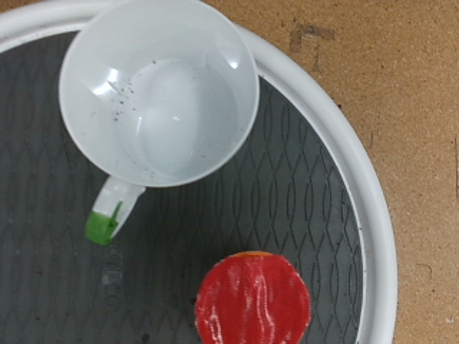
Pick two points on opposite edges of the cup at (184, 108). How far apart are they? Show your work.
Real size ~ 7.0 cm
Edge pixels: (70, 132), (258, 94)
Size in pixels = sqrt((258 - 70)**2 + (132 - 94)**2) = 192 px
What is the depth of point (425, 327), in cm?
41.8
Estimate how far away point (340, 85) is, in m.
0.434
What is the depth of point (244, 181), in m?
0.243
